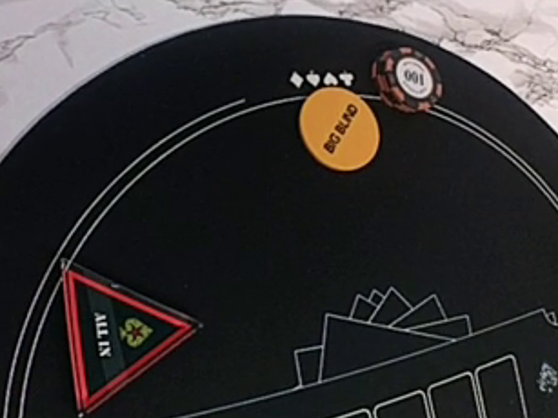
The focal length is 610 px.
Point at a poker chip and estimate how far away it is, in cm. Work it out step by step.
Pixel: (406, 73)
Endpoints: (396, 50), (421, 112)
Span in pixels = sqrt((421 - 396)^2 + (112 - 50)^2) = 67 px
Real span: about 4.0 cm
Distance = focal length * real span / span in pixels = 610 * 4.0 / 67 = 36.4 cm
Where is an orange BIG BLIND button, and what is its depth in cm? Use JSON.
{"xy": [337, 119], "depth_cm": 33.7}
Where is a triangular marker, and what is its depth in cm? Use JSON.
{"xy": [122, 331], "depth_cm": 26.0}
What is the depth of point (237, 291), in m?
0.29
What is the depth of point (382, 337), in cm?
31.0
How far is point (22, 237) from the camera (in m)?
0.25
